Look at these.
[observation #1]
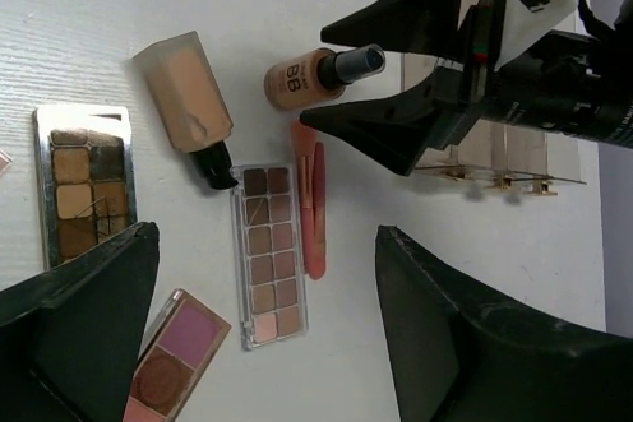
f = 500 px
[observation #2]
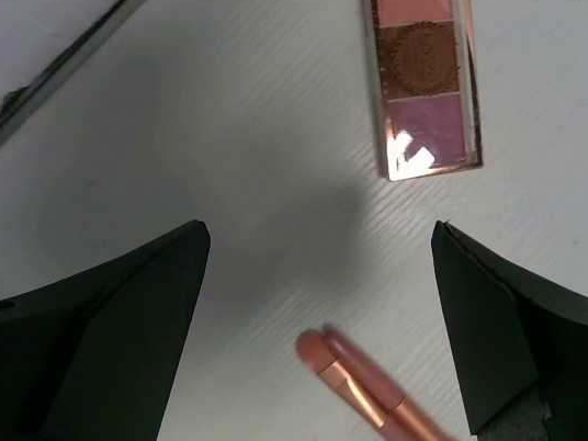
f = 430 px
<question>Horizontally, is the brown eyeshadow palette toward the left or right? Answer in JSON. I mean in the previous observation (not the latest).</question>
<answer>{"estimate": "left"}</answer>
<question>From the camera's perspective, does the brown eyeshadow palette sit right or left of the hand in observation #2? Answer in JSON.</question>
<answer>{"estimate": "right"}</answer>
